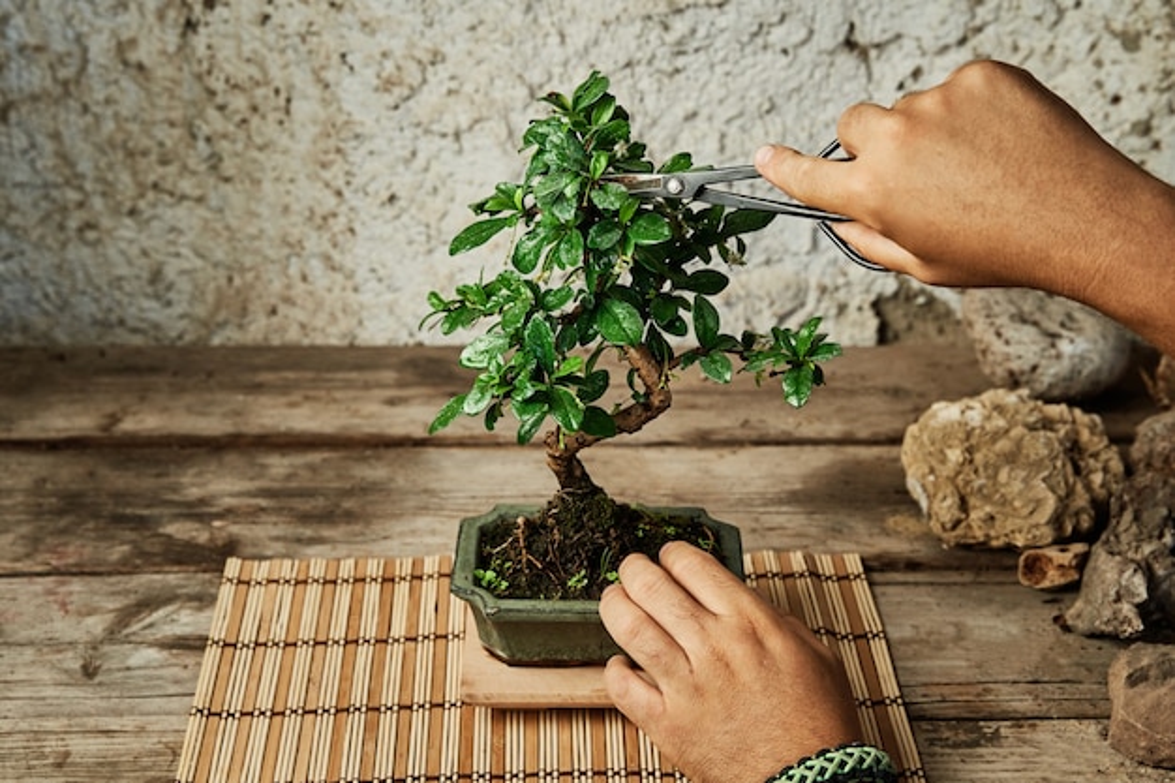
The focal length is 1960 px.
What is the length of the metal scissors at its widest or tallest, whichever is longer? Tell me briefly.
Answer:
0.18 m end to end.
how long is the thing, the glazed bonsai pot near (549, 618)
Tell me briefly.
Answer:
Best guess, 0.18 m.
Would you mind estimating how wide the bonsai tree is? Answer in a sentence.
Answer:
I'd estimate 0.26 m.
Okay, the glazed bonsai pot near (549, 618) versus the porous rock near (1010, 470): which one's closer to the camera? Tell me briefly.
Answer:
The glazed bonsai pot, it seems.
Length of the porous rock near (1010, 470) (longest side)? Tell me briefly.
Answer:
Somewhere around 0.17 m.
